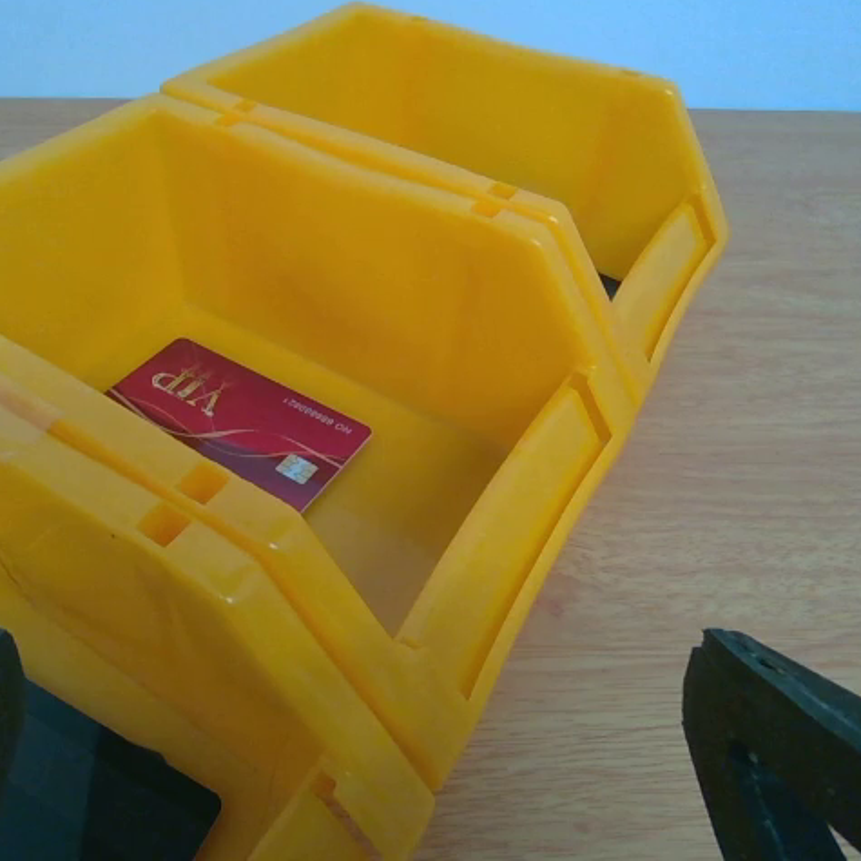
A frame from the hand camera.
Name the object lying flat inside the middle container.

It is a red VIP card with a chip.

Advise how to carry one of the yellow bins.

Keep it level so nothing slides out.

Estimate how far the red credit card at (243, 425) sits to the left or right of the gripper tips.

3.7 cm left

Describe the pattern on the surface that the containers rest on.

Light brown wood grain

